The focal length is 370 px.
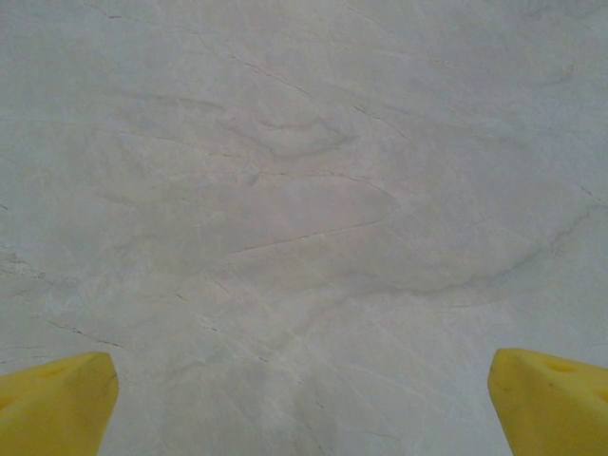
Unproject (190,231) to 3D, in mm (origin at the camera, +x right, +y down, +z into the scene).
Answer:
(-67, 1, 230)

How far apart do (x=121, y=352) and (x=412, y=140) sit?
24.2cm

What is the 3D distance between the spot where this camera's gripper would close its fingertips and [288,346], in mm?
123

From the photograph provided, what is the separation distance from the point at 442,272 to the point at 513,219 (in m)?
0.07

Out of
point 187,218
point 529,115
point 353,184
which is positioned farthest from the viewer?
point 529,115

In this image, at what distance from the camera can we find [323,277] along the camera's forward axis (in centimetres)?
23.1

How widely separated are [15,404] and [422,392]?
0.657ft

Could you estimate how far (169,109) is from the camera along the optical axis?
0.26 meters

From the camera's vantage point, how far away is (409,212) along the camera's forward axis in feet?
0.85

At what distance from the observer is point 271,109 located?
275mm

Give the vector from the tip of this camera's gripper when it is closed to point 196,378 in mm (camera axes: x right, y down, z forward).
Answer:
(-55, 45, 106)

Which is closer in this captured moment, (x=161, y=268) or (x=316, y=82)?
(x=161, y=268)

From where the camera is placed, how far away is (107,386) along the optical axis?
0.09m

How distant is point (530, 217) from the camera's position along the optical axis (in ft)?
0.89

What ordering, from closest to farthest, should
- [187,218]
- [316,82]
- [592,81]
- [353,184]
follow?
1. [187,218]
2. [353,184]
3. [316,82]
4. [592,81]

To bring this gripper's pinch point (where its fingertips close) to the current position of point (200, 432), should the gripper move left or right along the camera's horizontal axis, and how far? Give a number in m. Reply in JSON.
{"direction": "left", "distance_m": 0.051}

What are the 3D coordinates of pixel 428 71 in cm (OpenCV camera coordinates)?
(11.1, -13.4, 31.6)

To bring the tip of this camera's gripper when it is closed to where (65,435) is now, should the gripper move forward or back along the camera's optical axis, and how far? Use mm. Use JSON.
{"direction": "back", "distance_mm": 18}

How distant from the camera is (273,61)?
29.4 centimetres

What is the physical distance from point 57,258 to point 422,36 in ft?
1.10

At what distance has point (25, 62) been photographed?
0.851 feet

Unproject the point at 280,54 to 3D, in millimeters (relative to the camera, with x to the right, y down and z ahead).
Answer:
(-14, -140, 298)

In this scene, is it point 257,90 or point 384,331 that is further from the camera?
point 257,90

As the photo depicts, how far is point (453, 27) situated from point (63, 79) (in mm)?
331

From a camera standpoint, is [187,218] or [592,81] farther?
[592,81]

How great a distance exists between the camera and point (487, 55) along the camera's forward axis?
1.102 ft

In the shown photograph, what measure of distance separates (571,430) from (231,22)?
1.086 ft
